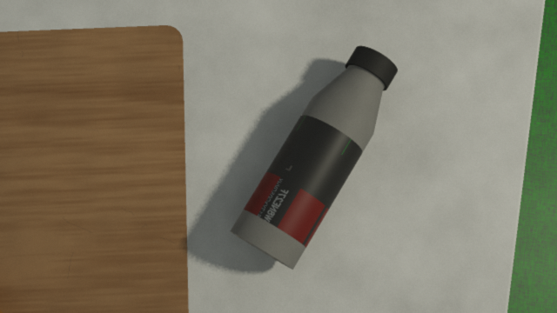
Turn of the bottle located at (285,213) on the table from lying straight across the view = 59°
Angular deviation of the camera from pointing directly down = 10°
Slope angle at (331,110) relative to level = 17°
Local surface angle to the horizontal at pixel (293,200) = 5°
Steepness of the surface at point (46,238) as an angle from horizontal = 0°
